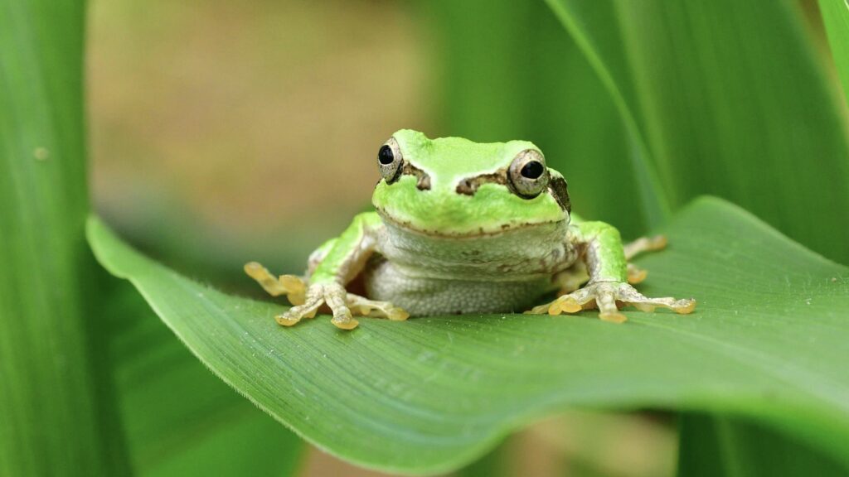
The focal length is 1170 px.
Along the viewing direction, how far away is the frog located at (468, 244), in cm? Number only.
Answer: 7.0
